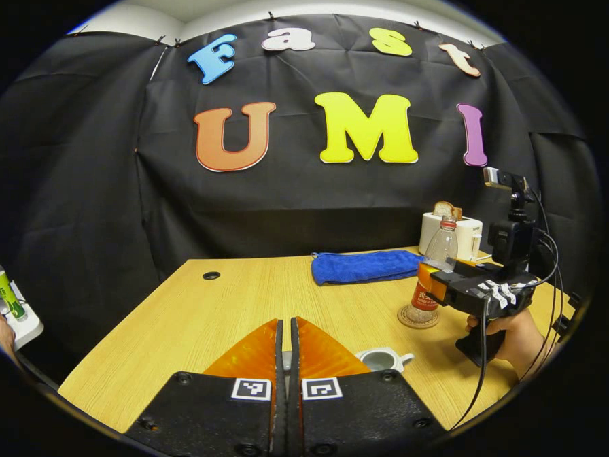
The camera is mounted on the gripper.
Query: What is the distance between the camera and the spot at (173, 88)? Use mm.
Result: Its depth is about 606mm.
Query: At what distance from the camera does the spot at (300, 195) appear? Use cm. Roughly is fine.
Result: Its depth is about 68cm.
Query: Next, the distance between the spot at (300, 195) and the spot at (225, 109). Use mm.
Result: 469mm or so.
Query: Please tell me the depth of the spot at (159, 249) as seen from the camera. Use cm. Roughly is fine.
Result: Around 71cm.
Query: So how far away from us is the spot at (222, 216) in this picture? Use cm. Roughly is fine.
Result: 70cm or so.
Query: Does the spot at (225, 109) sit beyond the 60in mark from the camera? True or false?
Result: false
